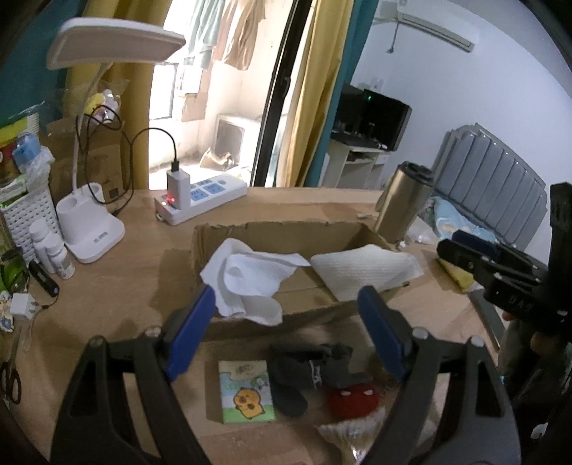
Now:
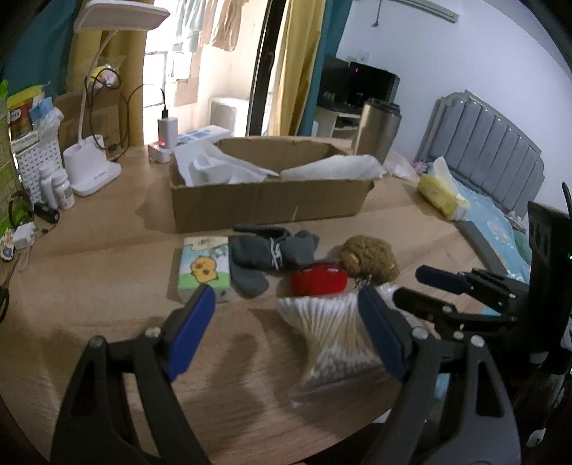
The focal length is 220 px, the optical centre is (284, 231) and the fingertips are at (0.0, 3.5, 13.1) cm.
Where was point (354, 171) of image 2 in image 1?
[392, 271]
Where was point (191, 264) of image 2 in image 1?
[234, 398]
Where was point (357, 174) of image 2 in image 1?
[395, 274]
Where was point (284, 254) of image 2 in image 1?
[324, 379]
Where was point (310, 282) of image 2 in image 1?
[348, 407]
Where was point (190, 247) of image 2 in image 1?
[228, 376]
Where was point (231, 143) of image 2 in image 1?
[259, 228]
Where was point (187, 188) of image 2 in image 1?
[222, 322]
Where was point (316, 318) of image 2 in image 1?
[352, 440]
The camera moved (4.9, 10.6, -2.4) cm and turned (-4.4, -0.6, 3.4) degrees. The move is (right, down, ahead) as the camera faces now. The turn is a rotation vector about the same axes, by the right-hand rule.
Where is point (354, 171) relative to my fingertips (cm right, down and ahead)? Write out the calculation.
In image 1: (392, 271)
Lens distortion: too large to triangulate
Depth: about 28.0 cm
Right of the camera: about 9.5 cm
Down from the camera: about -8.1 cm
Offset = (right, down, depth) - fingertips = (9.5, -8.1, 28.0) - (0.0, 3.5, 13.1) = (9.5, -11.6, 14.9) cm
Between the fingers? no
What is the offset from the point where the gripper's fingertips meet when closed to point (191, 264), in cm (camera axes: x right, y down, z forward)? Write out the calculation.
In image 1: (234, 398)
Lens distortion: too large to triangulate
Depth: about 18.3 cm
Right of the camera: about -8.3 cm
Down from the camera: about 3.0 cm
Offset = (right, down, depth) - fingertips = (-8.3, 3.0, 18.3) - (0.0, 3.5, 13.1) = (-8.3, -0.5, 5.2) cm
Between the fingers? no
